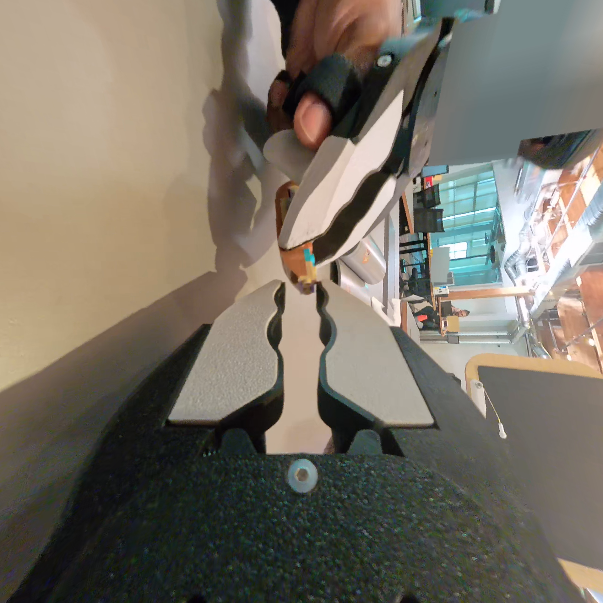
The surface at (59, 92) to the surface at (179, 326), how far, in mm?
99 mm
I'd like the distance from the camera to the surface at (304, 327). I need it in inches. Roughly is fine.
9 in
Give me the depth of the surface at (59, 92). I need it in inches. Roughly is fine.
4 in
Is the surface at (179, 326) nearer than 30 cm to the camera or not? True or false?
true
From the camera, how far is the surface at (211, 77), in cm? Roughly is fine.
16 cm
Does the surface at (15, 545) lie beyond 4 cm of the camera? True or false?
true
